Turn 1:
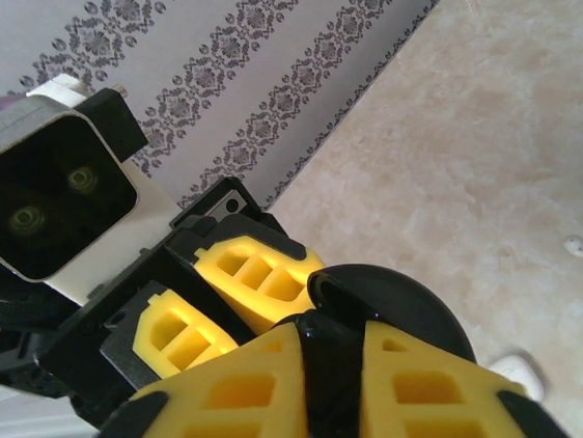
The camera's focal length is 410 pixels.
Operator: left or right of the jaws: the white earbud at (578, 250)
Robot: right
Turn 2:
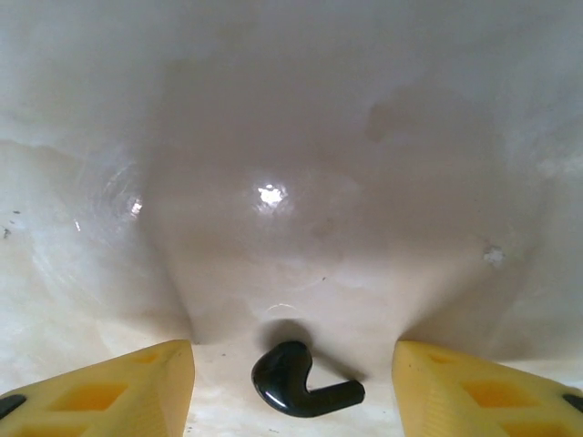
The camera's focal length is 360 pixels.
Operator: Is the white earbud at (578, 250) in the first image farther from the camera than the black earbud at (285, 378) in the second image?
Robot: Yes
